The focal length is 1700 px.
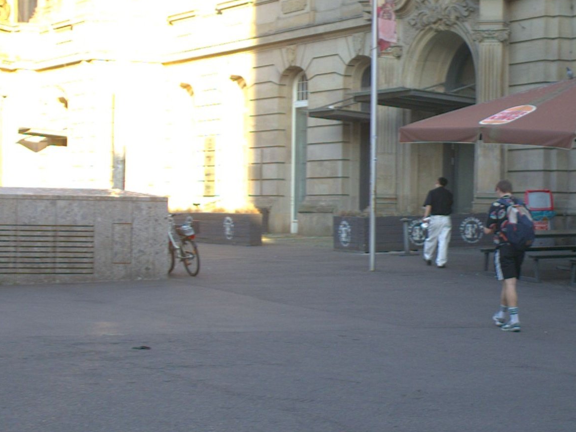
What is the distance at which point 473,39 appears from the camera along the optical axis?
39627 millimetres

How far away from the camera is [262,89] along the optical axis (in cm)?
5127

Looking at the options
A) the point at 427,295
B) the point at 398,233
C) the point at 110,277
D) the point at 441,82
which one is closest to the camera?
the point at 427,295

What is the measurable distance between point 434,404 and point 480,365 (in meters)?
2.81

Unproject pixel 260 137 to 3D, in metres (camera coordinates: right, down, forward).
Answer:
(-0.81, -2.34, 51.05)

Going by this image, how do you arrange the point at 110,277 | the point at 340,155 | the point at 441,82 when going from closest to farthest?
1. the point at 110,277
2. the point at 441,82
3. the point at 340,155

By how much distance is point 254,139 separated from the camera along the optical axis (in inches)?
2029

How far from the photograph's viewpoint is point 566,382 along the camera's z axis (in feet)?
47.7

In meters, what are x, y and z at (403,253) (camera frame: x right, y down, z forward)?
(2.26, 0.74, 33.19)

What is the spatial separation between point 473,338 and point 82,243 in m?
9.32

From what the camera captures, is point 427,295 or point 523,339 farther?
point 427,295

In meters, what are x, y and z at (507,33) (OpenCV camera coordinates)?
(4.71, -3.89, 36.37)

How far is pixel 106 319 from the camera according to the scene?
1938cm

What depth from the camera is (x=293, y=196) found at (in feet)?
158

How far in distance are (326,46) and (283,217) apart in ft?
16.6

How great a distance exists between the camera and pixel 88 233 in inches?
1031

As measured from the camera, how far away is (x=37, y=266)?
25.7 meters

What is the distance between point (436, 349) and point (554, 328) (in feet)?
10.4

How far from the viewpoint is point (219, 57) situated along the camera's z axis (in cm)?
5264

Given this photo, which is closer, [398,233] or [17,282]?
[17,282]

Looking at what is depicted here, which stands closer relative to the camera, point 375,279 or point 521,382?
point 521,382

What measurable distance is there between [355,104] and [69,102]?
1768cm

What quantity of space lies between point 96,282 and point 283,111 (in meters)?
23.5
